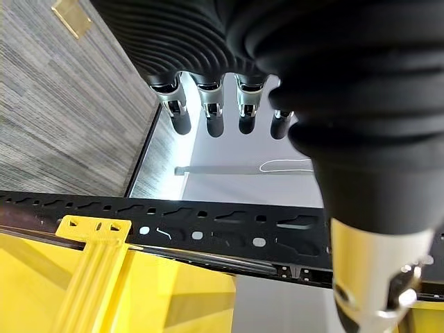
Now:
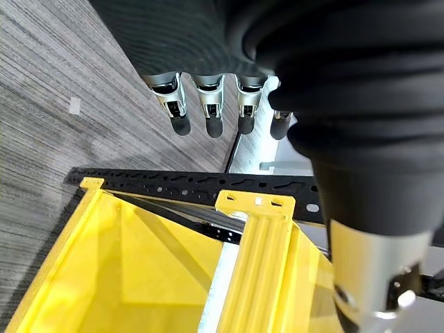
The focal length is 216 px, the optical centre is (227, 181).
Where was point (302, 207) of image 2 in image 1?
[136, 231]
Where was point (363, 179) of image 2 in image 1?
on the gripper
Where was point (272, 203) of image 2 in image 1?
[111, 228]
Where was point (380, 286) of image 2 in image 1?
on the gripper
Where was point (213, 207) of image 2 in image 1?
[54, 234]
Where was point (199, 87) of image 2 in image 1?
on the gripper
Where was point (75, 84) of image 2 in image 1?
out of view
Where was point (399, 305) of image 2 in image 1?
on the gripper
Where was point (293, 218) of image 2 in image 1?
[126, 243]
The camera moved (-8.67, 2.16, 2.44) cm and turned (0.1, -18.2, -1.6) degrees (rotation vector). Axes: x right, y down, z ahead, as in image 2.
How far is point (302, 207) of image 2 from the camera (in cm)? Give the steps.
Match in image 1: (136, 231)
Lens distortion: small
Corrected for the turn = (136, 231) rotated by (-0.1, 18.2, 1.6) degrees = (208, 226)
Disparity in x = 208 − 302 = -94 px
Pixels from centre = 208 − 227 = -19 px
Depth = (focal length × move right − pixels from centre × move ahead) ÷ disparity = (216 × (-8.67) − (-19) × 2.44) ÷ (-94) = (-1872.72 − (-46.36)) ÷ (-94) = -1826.36 ÷ (-94) = 19.4 cm
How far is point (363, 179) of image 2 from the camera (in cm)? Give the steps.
Match in image 1: it moves with the camera, so can't triangulate
Estimated depth ≈ 5.0 cm
